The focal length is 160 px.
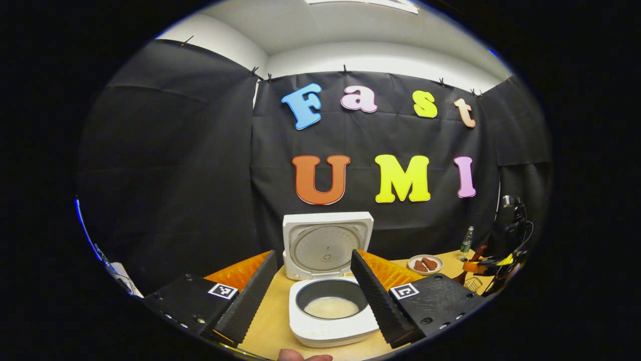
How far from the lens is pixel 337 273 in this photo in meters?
0.401

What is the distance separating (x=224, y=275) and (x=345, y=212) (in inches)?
12.80

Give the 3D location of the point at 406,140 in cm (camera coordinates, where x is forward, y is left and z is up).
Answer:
(77.5, -48.2, 26.8)

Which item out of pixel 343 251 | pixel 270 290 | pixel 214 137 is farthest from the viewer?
pixel 214 137

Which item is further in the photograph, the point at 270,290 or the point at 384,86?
the point at 384,86

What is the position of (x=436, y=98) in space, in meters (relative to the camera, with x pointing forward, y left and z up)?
(0.705, -0.774, 0.638)

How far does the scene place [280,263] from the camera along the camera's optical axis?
0.873m

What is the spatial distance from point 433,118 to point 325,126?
0.686 m

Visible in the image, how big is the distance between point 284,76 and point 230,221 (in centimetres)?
108.0

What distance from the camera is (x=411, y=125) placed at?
0.762 metres

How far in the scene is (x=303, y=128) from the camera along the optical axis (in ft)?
2.808

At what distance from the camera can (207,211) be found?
586mm

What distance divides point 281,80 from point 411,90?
863mm

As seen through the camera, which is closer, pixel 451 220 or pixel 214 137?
pixel 214 137

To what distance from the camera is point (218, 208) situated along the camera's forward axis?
25.40 inches

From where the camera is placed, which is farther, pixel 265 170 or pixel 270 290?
pixel 265 170

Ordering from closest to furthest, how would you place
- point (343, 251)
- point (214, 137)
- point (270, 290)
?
point (343, 251) → point (270, 290) → point (214, 137)

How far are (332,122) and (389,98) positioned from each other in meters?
0.400

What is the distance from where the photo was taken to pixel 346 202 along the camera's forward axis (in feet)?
2.716

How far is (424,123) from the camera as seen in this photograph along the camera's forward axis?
0.740 meters

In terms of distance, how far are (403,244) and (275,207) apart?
0.771 meters

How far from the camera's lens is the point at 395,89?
2.490ft

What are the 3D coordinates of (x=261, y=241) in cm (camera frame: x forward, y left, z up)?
(86.7, 35.6, -40.7)
